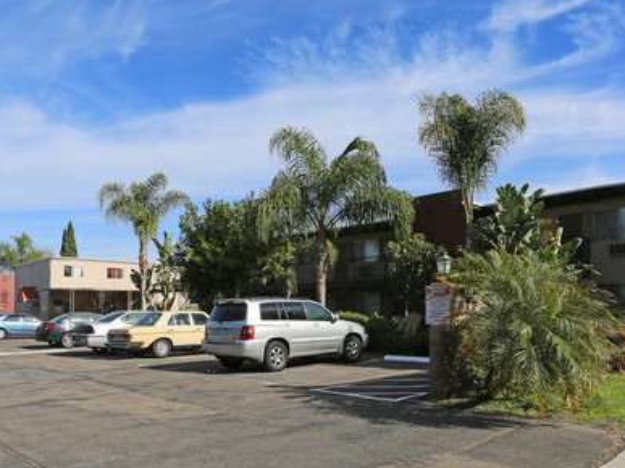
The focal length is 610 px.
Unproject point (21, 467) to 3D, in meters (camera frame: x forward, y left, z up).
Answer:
(5.99, 3.00, -2.41)

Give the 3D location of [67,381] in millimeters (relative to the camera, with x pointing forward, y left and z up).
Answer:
(13095, 5474, -3298)

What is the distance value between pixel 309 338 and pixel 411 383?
381 cm

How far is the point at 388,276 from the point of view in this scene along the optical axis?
89.9 ft

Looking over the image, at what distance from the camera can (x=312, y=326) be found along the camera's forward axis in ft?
51.8

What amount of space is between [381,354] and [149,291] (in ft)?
64.5

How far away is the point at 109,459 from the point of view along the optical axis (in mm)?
6358

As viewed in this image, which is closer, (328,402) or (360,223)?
(328,402)

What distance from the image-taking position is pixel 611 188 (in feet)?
73.5

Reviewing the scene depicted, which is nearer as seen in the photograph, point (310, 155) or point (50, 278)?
point (310, 155)

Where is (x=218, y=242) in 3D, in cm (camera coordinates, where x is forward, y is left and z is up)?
(2546, 397, -39)

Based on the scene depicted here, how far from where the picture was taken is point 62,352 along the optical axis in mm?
22153

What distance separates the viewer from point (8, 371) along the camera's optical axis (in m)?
15.2

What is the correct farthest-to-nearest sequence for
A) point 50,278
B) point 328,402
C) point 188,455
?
point 50,278 > point 328,402 > point 188,455

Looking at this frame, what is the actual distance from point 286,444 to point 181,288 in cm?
2196

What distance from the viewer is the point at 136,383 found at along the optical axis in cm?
1268

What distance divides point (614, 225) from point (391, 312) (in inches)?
394

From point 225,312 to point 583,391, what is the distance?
8889mm

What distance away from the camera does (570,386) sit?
8.28 m

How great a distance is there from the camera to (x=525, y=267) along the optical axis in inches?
364

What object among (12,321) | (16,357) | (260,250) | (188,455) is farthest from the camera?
(12,321)

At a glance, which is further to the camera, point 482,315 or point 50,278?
point 50,278

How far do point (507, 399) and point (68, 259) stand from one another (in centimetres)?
4615
